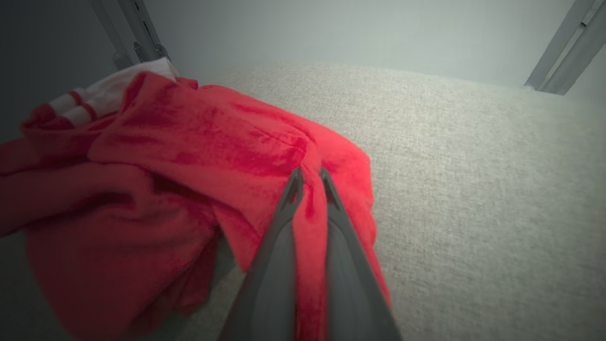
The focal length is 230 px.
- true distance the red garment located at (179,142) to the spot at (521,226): 6.6 in
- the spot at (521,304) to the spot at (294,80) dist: 9.1 in
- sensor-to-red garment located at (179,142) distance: 3.9 in
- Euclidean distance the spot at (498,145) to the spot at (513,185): 1.4 in
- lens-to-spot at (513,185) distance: 5.0 in
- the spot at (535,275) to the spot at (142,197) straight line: 6.5 in
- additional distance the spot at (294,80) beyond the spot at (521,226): 5.1 in
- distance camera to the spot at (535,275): 3.7 in
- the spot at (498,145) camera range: 5.9 in
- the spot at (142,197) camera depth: 3.3 in
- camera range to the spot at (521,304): 3.5 in
